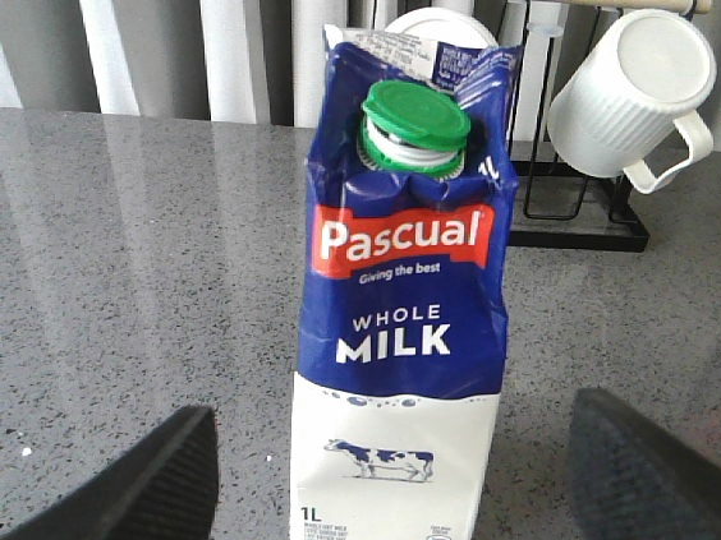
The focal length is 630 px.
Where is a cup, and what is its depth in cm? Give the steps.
Position in the image: (646, 77)
Edges: (586, 60), (707, 153)
Size in the image = √((707 - 586)² + (153 - 60)²) = 153 px
Real size ≈ 9.9 cm
Depth = focal length · real size / size in the image = 630 · 9.9 / 153 = 40.8 cm
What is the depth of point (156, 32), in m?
0.593
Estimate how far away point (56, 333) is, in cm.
36.6
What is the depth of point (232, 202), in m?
0.506
